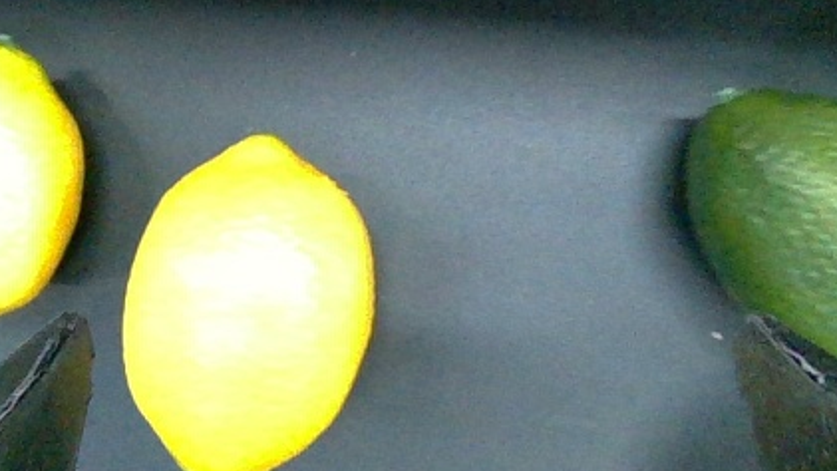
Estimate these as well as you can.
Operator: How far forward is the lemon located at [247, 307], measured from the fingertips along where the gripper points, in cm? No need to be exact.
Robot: 8 centimetres more.
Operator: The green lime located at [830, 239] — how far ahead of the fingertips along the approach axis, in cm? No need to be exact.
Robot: 8 centimetres from the fingertips.
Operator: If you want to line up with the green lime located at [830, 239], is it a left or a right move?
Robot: Right for the green lime located at [830, 239].
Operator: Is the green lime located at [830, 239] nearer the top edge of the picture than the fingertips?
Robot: Yes.
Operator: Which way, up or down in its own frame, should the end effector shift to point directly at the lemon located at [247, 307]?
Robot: For pointing at the lemon located at [247, 307], the required vertical shift in the gripper's own frame is down.
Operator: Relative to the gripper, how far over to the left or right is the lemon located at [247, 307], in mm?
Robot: About 31 millimetres to the left, I think.
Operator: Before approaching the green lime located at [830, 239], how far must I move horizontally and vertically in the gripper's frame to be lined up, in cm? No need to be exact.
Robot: Shift 11 centimetres to the right and 4 centimetres down.
